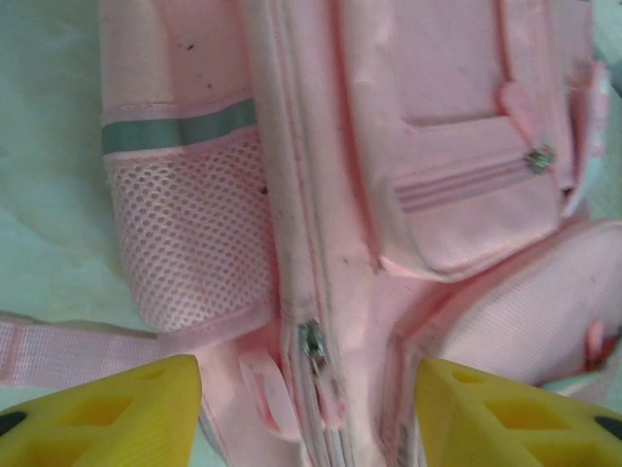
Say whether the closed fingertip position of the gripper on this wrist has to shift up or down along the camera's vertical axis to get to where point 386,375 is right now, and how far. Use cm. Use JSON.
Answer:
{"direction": "down", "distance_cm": 2.7}

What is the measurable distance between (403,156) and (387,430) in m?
0.126

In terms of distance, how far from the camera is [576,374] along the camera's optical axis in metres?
0.251

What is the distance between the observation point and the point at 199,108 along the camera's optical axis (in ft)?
0.442

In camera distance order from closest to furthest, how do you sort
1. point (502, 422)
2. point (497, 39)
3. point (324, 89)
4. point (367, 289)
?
point (502, 422) → point (324, 89) → point (367, 289) → point (497, 39)

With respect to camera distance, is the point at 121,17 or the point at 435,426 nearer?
the point at 435,426

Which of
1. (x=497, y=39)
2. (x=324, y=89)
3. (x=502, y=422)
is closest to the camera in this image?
(x=502, y=422)

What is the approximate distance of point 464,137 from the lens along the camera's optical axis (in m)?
0.149

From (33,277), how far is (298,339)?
4.54 inches

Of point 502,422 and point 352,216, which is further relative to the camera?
point 352,216

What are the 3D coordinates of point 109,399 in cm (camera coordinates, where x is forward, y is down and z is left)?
(7.2, 3.1, 3.7)

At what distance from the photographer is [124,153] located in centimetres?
12.4

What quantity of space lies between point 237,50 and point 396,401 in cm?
15.9

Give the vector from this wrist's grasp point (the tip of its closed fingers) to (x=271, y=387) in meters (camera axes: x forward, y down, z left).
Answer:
(0.049, 0.022, 0.013)

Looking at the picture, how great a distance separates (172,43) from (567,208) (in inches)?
7.70

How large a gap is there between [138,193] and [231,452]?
13.2 centimetres

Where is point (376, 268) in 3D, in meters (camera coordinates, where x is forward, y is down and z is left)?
(0.148, 0.012, -0.028)

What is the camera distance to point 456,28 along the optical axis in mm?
157

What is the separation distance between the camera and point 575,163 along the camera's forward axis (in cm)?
20.2

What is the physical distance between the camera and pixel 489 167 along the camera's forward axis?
0.154 m

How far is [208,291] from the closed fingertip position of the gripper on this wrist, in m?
0.056

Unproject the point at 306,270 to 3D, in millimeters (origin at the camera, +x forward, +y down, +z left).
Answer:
(137, 12, -1)

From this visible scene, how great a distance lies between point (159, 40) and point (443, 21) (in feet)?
0.360

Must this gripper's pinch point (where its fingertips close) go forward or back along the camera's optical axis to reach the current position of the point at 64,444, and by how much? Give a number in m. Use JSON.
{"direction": "back", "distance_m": 0.034}

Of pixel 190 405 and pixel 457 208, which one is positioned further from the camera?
pixel 457 208

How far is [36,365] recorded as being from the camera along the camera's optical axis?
158 millimetres

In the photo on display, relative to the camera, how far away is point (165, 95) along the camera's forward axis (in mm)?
129
